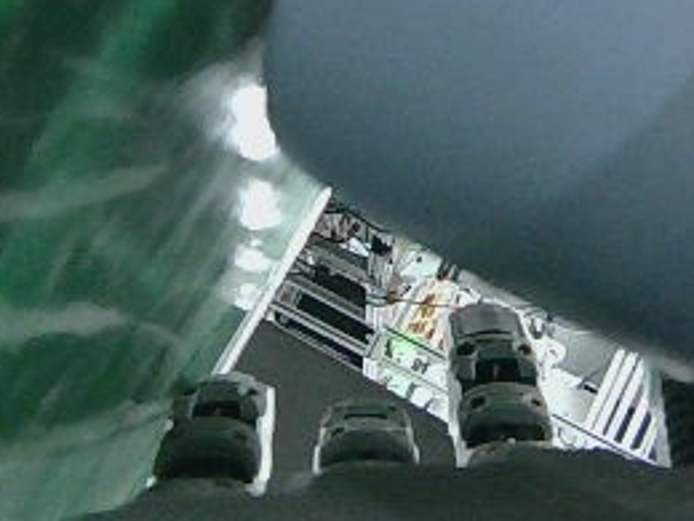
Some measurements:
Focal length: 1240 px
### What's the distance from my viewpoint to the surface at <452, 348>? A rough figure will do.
21 centimetres, roughly.

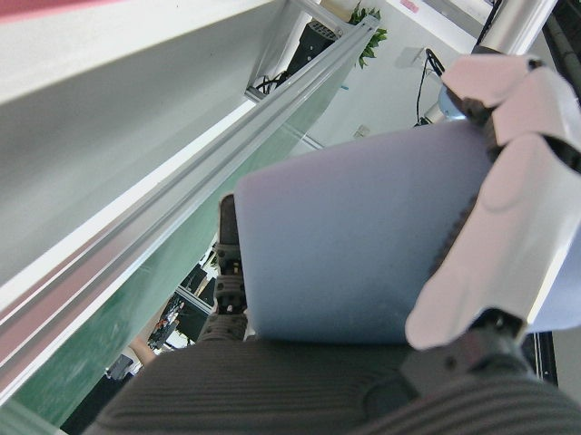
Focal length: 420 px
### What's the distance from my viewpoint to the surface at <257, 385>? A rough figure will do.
8 centimetres, roughly.

